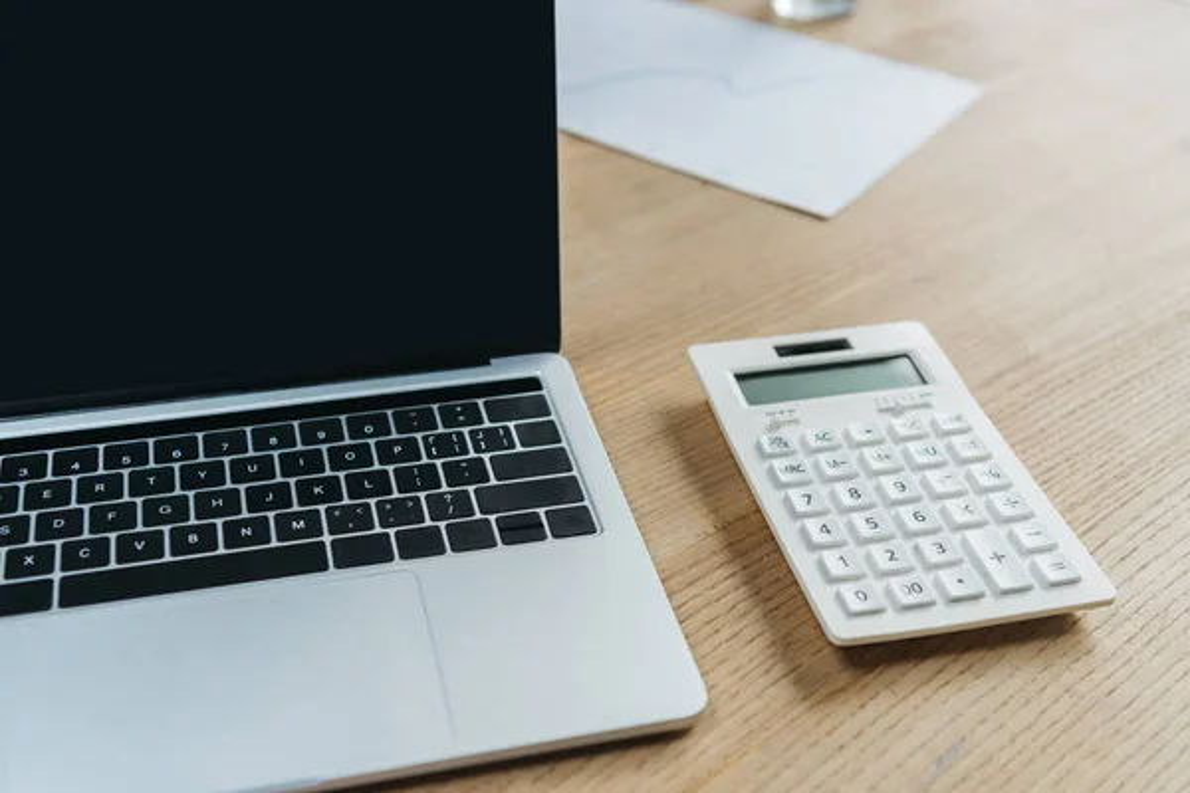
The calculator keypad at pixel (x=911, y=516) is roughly 0.076 metres across.
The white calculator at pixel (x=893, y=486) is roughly 0.093 metres across.
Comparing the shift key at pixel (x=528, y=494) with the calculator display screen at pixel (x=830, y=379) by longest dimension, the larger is the calculator display screen.
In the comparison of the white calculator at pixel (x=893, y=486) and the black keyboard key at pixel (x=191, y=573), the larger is the white calculator.
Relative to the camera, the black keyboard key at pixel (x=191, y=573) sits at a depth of 0.672 metres.
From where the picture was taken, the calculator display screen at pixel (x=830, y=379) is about 0.768 metres away.
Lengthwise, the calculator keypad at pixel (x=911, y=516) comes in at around 0.122 metres.
